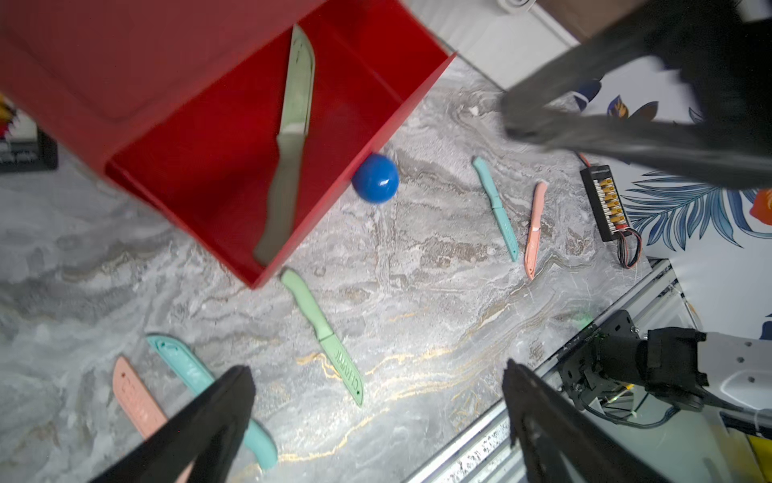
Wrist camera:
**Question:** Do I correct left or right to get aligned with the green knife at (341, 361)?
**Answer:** left

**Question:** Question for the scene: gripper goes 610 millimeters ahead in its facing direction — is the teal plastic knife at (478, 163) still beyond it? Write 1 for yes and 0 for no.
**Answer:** 0

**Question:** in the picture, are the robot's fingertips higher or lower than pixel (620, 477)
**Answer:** higher

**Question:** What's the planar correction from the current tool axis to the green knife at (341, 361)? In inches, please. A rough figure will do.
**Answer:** left 2 inches / down 7 inches

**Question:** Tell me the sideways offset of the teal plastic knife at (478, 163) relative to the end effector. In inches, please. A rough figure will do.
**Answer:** right 6 inches

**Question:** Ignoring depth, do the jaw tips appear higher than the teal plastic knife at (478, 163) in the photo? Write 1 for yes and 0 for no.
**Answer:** 0

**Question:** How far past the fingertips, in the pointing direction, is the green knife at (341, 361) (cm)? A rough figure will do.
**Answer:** approx. 15 centimeters

